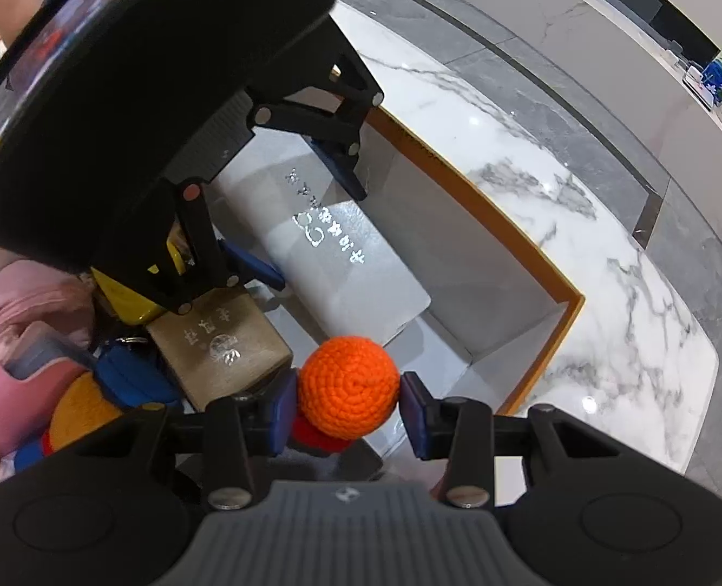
Prompt: Which of the spot at pixel <629, 20> and the spot at pixel <591, 250> is the camera farther from?
Response: The spot at pixel <629, 20>

Prompt: Can you measure the spot at pixel <388, 439> to the spot at pixel <334, 112> in cm?
Response: Roughly 18.4 centimetres

Prompt: I want to know how far the spot at pixel <557, 551> is from the camera. Report lengths in cm.
Response: Roughly 4.2 centimetres

